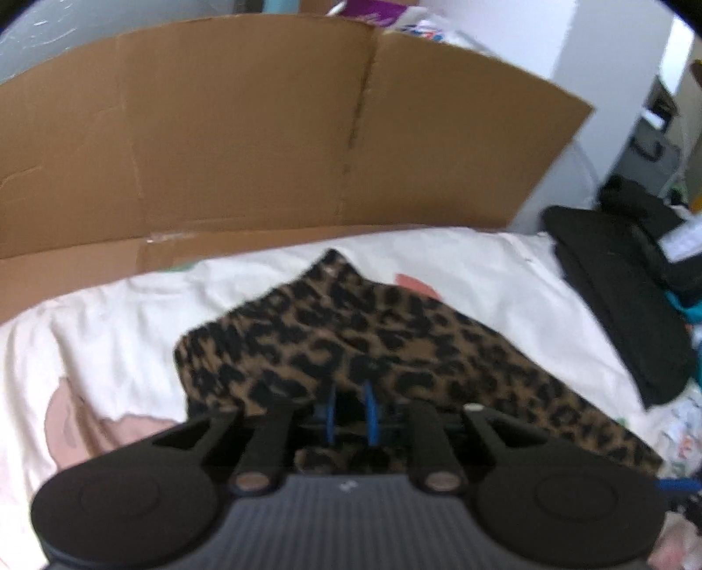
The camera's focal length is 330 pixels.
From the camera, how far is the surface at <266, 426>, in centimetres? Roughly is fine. 8 centimeters.
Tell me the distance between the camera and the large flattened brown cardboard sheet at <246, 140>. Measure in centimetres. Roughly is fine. 25 centimeters.
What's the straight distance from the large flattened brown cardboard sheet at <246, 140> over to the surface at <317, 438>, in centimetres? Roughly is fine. 26 centimeters.
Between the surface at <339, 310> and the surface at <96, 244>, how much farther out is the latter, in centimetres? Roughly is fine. 7 centimeters.
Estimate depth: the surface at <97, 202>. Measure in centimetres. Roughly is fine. 24 centimeters.
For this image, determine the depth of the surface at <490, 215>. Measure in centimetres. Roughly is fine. 37 centimeters.
